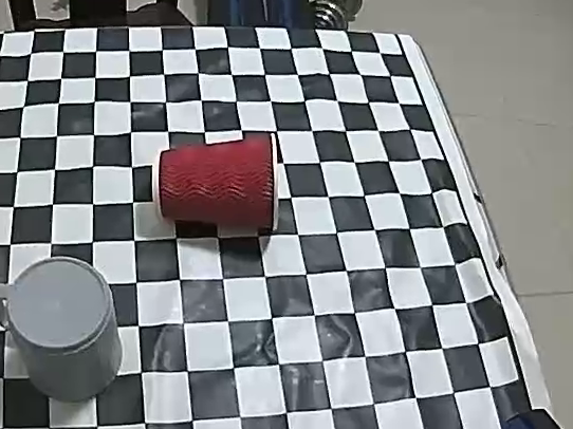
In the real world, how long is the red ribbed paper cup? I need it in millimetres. Around 105 mm.
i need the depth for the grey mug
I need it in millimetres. Around 440 mm.
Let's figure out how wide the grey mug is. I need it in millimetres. Around 76 mm.
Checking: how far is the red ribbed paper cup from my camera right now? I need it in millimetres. Around 558 mm.
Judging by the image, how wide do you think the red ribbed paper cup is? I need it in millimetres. Around 73 mm.
